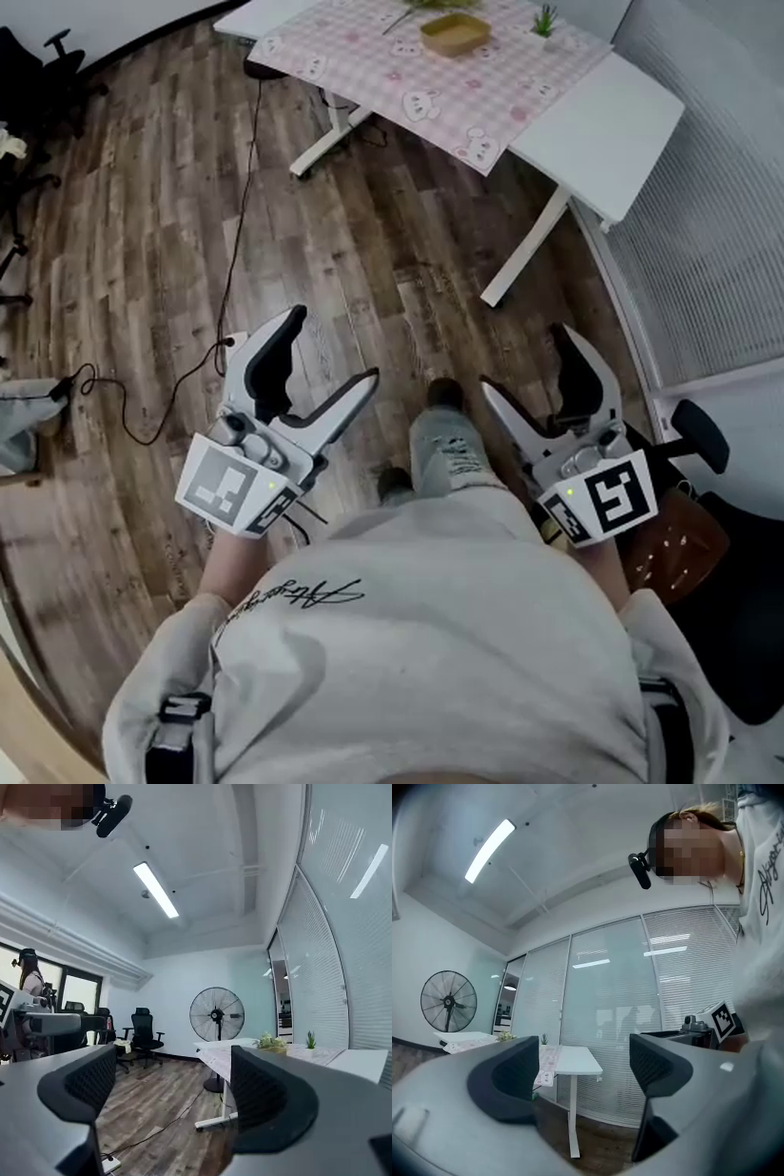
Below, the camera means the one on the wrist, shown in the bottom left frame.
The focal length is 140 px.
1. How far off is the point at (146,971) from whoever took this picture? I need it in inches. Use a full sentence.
The point at (146,971) lies at roughly 134.5 in from the camera.
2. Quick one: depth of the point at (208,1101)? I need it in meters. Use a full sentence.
The distance from the camera to the point at (208,1101) is 1.462 m.
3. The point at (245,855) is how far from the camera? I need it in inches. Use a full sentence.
The point at (245,855) has a depth from the camera of 79.4 in.
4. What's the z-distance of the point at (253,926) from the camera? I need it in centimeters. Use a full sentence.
Looking through the camera, the point at (253,926) is about 329.8 cm away.
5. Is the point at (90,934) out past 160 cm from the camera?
yes
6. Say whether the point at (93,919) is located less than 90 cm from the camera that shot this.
no
